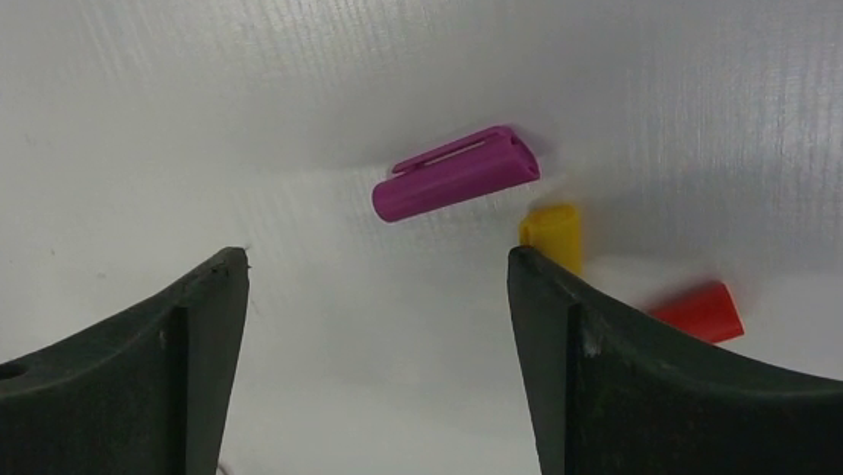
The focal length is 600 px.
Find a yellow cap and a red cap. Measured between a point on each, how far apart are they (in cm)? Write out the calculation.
Yellow cap: at (551, 229), depth ≈ 14.3 cm
Red cap: at (700, 312), depth ≈ 13.9 cm
Offset in the image plane ≈ 4.0 cm
Depth offset = 14.3 − 13.9 = 0.4 cm
Distance = √(offset in the image plane² + depth offset²) = √(4.0² + 0.4²) = 4.0 cm
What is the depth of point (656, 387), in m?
0.07
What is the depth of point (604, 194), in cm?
13.9
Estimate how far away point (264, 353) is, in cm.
21.1
